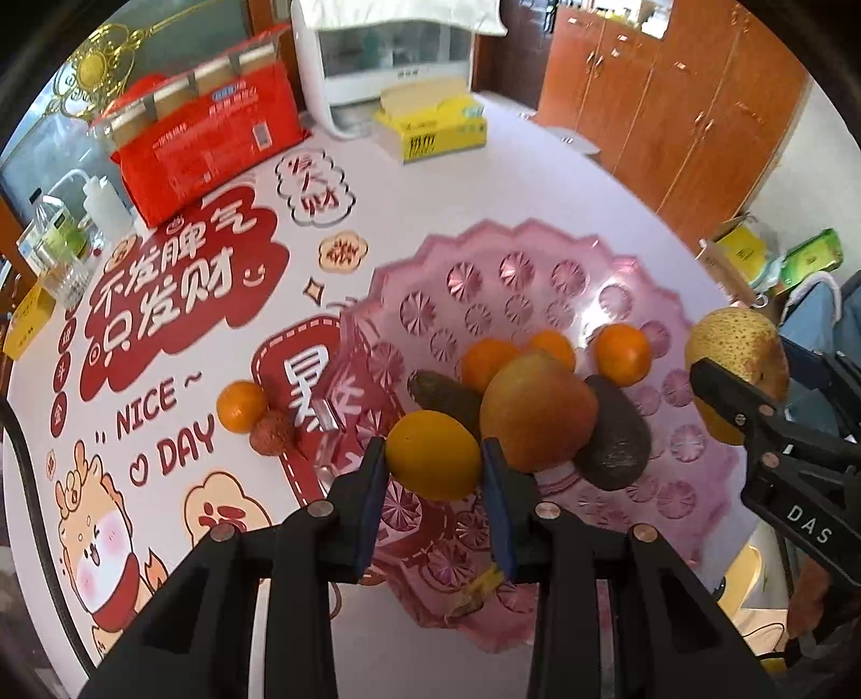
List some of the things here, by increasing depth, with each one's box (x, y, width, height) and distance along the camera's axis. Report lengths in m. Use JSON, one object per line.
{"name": "dark green avocado", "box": [574, 375, 77, 116], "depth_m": 0.164}
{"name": "dark green avocado", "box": [407, 370, 75, 72], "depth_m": 0.192}
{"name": "pink glass bowl", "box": [315, 220, 426, 432], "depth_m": 0.217}
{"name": "yellow cardboard box", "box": [373, 78, 114, 85], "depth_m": 0.335}

